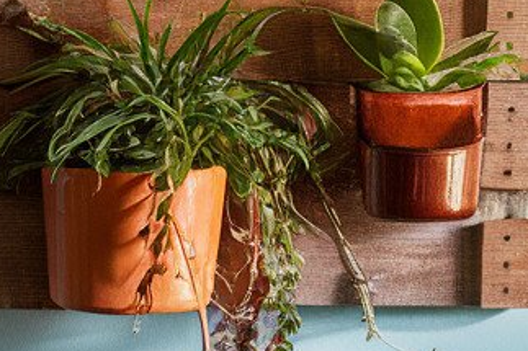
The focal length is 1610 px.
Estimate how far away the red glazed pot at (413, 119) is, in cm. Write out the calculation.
Endpoints: (357, 121), (484, 119)
Actual size ≈ 14.3 cm
Size in the image = √((484 − 357)² + (121 − 119)²) = 127 px
Distance = focal length × actual size ÷ size in the image = 1610 × 14.3 ÷ 127 = 181.3 cm
